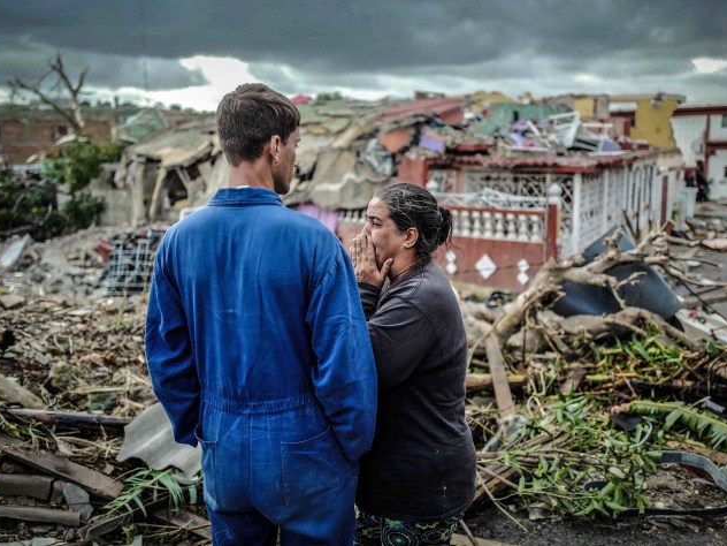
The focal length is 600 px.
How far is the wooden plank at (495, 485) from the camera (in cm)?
334.8
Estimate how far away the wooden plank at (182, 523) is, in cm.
302.5
